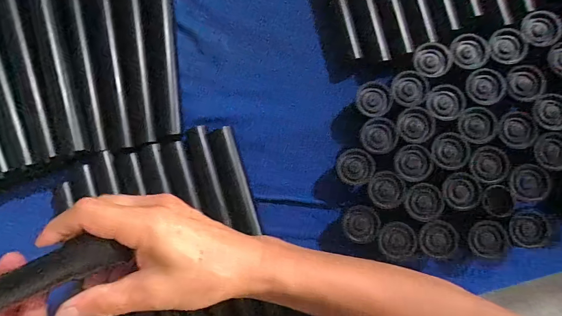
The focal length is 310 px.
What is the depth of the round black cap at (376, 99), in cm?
30.5
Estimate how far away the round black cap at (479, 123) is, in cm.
29.0
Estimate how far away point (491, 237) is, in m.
0.276
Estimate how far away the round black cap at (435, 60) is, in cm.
30.2
